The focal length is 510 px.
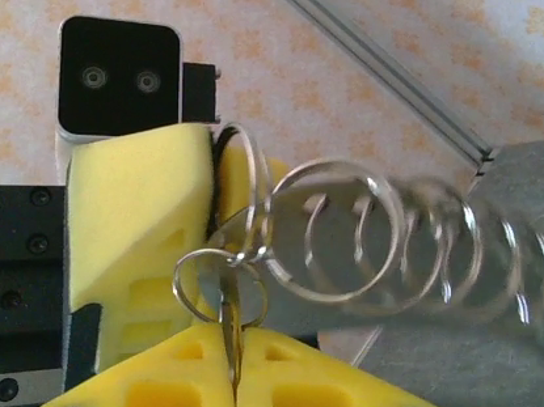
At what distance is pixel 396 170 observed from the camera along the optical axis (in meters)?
0.856

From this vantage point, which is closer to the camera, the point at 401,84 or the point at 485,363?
the point at 485,363

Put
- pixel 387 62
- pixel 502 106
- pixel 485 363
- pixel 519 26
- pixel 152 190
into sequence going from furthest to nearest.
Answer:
pixel 387 62
pixel 502 106
pixel 519 26
pixel 485 363
pixel 152 190

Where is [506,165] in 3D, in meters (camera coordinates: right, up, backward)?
(0.341, 0.056, -0.763)

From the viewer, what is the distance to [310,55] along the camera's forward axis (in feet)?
2.664

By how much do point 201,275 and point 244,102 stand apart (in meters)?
0.713

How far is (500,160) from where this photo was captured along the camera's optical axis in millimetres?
786

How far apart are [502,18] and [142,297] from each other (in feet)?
2.061

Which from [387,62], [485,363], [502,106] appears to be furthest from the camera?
[387,62]

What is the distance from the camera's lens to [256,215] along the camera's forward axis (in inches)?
3.46

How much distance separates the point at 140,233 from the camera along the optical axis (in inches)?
3.47

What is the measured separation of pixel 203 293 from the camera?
0.100 meters

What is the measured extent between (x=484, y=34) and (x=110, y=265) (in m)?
0.667

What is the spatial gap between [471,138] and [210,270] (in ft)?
2.772

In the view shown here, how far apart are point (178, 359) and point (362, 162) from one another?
30.88 inches

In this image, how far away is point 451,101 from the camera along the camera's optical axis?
2.709ft

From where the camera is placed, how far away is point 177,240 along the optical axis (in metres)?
0.089

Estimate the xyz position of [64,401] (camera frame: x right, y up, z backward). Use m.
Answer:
(-0.027, -0.026, -0.067)

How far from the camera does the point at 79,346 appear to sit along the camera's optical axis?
0.336ft

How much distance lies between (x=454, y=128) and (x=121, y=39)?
776 mm

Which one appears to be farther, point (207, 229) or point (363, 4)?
point (363, 4)

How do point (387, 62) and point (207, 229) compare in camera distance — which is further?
point (387, 62)

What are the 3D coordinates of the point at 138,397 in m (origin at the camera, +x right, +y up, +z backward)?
(-0.019, -0.027, -0.072)
